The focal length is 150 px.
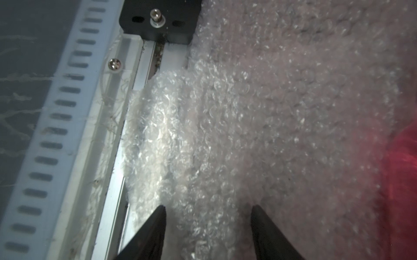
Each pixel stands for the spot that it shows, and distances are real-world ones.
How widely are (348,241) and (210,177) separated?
0.10 m

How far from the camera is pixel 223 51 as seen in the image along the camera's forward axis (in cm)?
12.8

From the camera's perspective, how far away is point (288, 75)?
0.12 metres

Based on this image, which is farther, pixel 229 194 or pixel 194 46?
pixel 194 46

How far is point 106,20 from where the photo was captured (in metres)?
0.13

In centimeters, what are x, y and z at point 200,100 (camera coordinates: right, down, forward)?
(-0.6, -2.4, 11.9)

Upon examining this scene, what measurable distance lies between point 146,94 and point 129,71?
0.02 m

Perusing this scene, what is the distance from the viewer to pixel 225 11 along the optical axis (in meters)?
0.14

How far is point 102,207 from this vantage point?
10.4 cm

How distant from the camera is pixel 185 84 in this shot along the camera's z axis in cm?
12.3

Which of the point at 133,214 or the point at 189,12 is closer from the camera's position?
the point at 133,214

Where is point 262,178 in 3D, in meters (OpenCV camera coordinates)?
(0.040, 0.032, 0.106)

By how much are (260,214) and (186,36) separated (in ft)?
0.44

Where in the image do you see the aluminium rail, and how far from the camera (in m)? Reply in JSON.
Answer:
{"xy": [142, 71], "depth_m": 0.124}

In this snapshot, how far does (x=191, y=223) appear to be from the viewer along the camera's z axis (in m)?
0.10

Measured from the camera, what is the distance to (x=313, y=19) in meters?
0.13

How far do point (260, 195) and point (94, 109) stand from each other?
0.468ft
